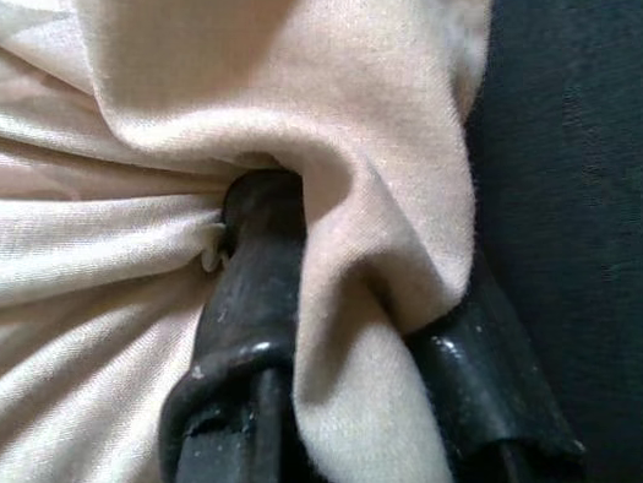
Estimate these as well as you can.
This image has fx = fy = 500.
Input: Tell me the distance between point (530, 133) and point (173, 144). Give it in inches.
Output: ~6.1 in
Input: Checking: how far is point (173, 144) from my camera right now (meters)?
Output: ~0.063 m
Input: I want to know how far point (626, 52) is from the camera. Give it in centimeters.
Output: ~15.1 cm
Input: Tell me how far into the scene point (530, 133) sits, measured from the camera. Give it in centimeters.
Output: ~18.0 cm
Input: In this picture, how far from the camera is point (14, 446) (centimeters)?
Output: ~7.7 cm
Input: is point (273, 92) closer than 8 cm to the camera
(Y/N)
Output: Y
